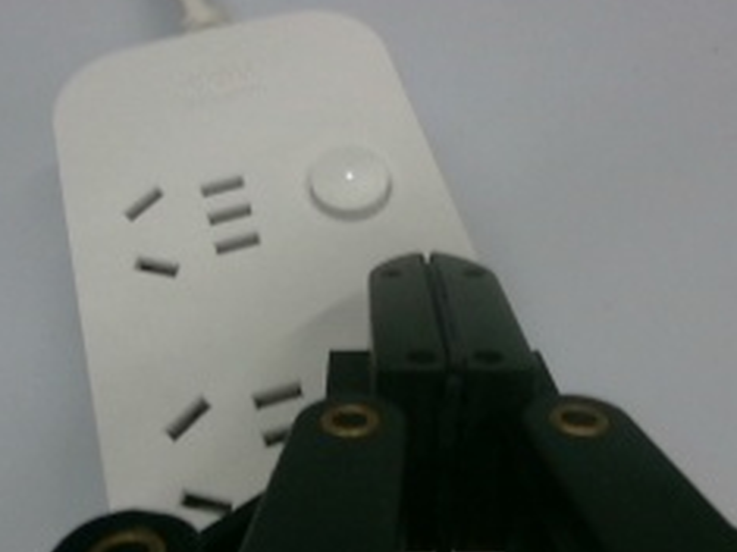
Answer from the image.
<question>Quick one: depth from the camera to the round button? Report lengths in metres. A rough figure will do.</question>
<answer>0.12 m from the camera.</answer>
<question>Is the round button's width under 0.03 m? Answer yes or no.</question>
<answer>Yes</answer>
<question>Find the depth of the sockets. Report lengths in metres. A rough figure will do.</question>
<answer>0.12 m, roughly.</answer>
